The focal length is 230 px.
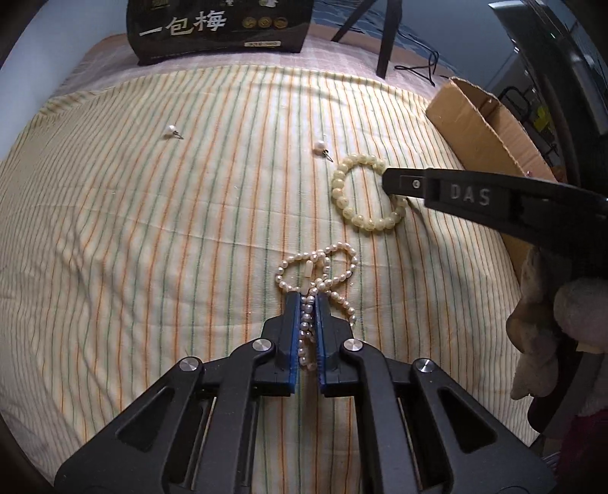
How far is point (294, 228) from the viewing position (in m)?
0.137

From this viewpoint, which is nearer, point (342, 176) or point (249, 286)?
point (249, 286)

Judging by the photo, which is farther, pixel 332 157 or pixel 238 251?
pixel 332 157

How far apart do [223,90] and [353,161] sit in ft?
0.447

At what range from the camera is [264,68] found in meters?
0.198

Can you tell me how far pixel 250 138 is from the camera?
158 mm

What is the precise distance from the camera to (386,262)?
0.459ft

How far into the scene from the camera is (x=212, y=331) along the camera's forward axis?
0.106 m

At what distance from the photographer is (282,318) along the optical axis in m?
0.093

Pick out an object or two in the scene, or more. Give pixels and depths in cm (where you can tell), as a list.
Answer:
- striped cloth [152,247]: 11.3 cm
- tangled pink pearl necklace [323,266]

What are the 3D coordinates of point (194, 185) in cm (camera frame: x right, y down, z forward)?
(-7.0, -3.5, 13.4)

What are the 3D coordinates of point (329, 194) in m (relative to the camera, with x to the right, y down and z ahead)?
(0.016, -0.029, 0.151)

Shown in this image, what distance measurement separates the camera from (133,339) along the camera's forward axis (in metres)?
0.093

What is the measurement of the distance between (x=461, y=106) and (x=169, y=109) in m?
0.280

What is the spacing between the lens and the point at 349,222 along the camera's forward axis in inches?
5.73

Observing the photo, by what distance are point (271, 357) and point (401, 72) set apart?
0.416 m

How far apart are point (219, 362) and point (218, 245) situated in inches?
2.76

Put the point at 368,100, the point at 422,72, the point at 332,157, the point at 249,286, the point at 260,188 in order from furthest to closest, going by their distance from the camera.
1. the point at 422,72
2. the point at 368,100
3. the point at 332,157
4. the point at 260,188
5. the point at 249,286
